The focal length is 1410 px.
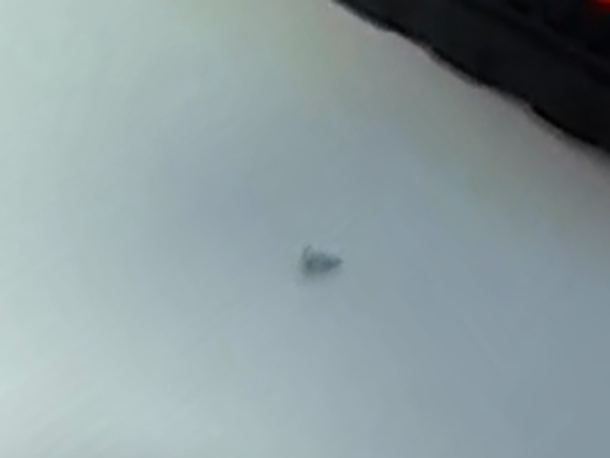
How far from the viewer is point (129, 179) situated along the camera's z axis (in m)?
0.37

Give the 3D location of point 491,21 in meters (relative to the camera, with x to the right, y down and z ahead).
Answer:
(0.048, -0.053, 0.358)

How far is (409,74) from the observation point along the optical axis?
38.5 cm

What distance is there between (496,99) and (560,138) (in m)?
0.02

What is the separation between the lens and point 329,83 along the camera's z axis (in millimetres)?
383

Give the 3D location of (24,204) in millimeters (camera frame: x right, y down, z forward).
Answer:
(-70, -6, 365)

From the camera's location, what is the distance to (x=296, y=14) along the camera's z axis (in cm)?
40.6

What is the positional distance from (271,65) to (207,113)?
0.076 feet

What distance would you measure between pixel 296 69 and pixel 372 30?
0.087 feet

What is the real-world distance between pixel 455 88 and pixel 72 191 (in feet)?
0.34

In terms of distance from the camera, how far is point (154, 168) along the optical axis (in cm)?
37.3

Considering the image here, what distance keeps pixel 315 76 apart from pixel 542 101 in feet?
0.21

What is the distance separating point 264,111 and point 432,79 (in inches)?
1.83

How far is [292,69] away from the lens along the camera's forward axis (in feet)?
1.27

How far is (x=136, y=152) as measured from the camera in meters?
0.37

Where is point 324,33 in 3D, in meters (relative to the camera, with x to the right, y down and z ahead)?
(0.005, -0.056, 0.401)

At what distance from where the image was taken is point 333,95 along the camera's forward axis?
381 mm

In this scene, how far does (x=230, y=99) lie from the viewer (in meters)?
0.38
